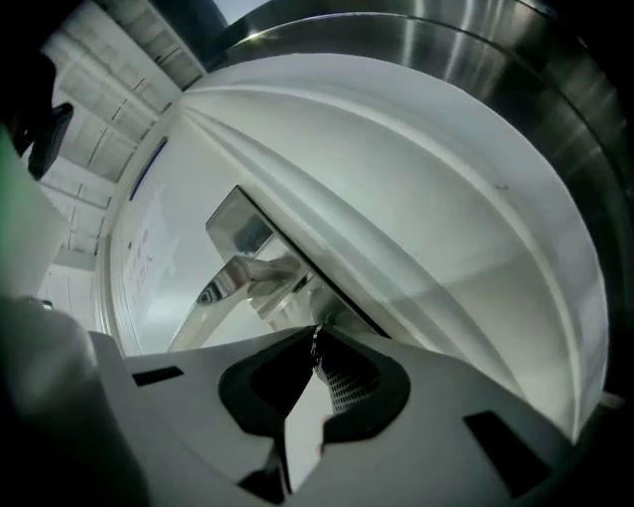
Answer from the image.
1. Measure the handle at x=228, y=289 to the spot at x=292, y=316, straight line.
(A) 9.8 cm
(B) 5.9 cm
B
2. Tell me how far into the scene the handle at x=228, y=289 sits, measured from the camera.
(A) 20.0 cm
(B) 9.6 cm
B
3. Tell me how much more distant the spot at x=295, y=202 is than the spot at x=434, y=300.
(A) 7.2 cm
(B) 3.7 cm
B
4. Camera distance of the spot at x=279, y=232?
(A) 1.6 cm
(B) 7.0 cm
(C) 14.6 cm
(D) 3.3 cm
C
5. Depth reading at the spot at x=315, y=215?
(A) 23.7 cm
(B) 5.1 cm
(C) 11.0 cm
C
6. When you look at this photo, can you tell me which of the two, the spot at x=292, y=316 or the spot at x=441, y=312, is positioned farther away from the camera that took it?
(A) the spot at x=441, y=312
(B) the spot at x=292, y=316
B
